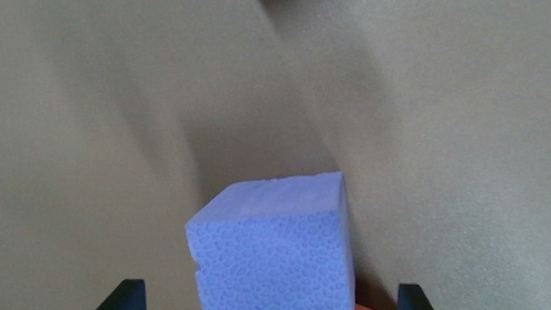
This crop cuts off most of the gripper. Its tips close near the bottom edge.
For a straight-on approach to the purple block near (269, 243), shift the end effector 0.0 inches left and 1.0 inches up.
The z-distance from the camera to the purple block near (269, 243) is 6.3 inches.
